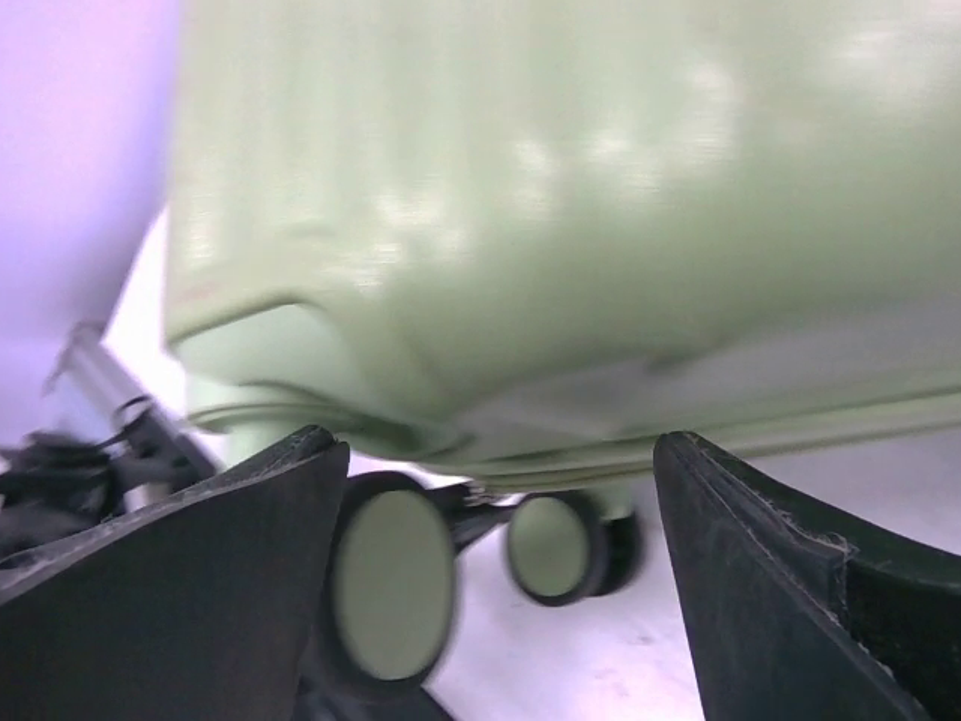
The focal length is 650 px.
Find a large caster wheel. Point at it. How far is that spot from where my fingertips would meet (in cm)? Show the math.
Where the fingertips would meet: at (496, 439), depth ≈ 14.9 cm
Large caster wheel: at (574, 552), depth ≈ 30.2 cm
Ahead = object depth - fingertip depth = 30.2 - 14.9 = 15.3 cm
Right of the fingertips ≈ 3.3 cm
Down from the fingertips ≈ 7.1 cm
Straight-line distance = √(ahead² + right² + down²) = √(15.3² + 3.3² + 7.1²) = 17.2 cm
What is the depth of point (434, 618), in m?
0.21
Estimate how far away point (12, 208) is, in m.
0.62
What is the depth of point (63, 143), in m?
0.63
